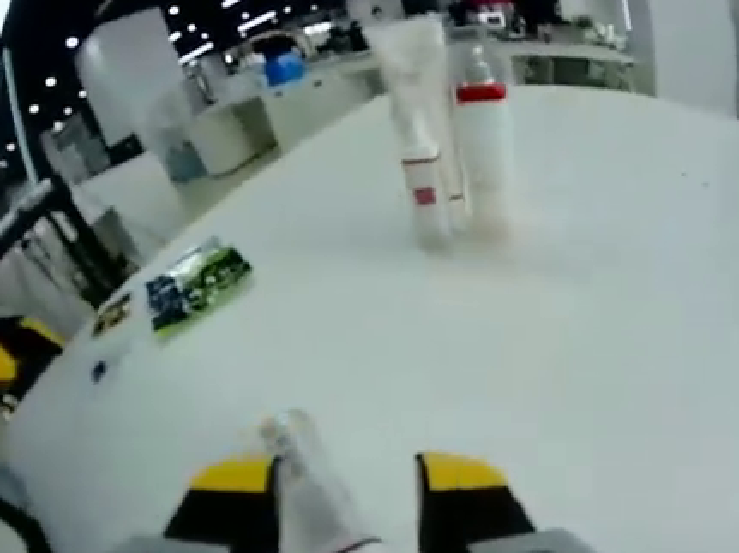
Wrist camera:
(1) What's the camera's distance to the point at (x=102, y=255)?
Solution: Roughly 61.4 centimetres.
(2) Which is at less depth: the point at (x=530, y=53) or the white tube at pixel (x=410, y=108)?
Solution: The white tube at pixel (x=410, y=108).
(3) Guess how far the point at (x=295, y=136) is from the lens.
Solution: Roughly 279.9 centimetres.
(4) How far from the point at (x=69, y=353) is the point at (x=537, y=139)?
Solution: Roughly 68.6 centimetres.
(5) How much depth separates the point at (x=69, y=353) from the point at (x=119, y=146)?
Solution: Roughly 294.2 centimetres.
(6) What is the distance between the white tube at pixel (x=410, y=108) and the point at (x=647, y=257), measured point to point?
Solution: Roughly 22.1 centimetres.
